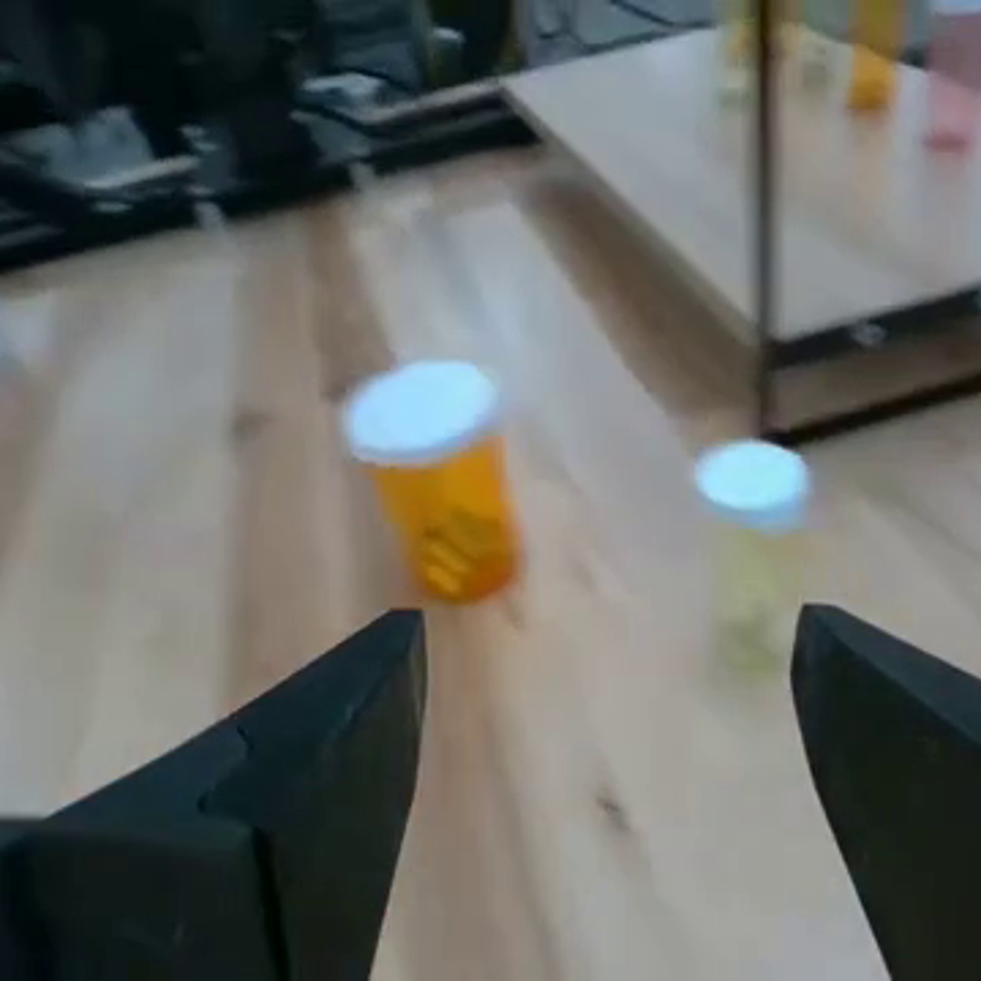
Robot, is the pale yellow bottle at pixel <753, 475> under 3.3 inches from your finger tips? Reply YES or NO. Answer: NO
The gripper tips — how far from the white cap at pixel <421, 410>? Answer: 6.4 inches
